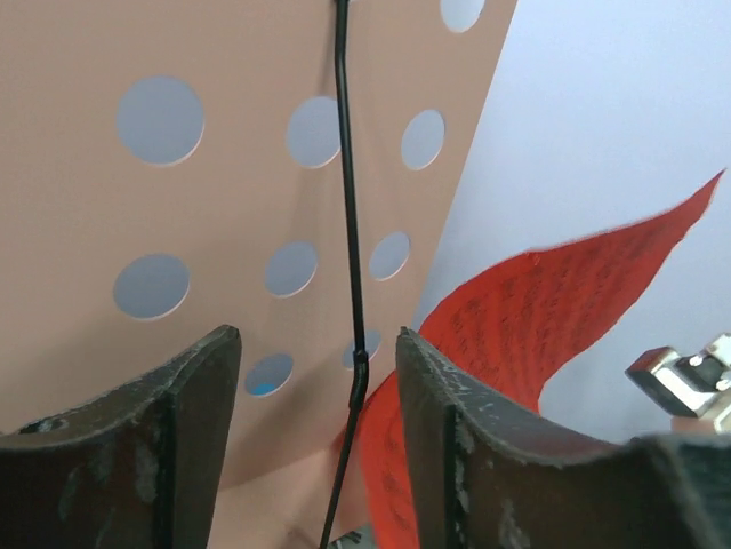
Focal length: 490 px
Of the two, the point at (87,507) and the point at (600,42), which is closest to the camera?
point at (87,507)
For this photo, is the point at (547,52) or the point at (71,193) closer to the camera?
point at (71,193)
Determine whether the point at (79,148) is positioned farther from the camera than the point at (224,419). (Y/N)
N.
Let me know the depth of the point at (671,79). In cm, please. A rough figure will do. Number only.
50
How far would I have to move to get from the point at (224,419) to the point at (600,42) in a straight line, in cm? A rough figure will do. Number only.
55
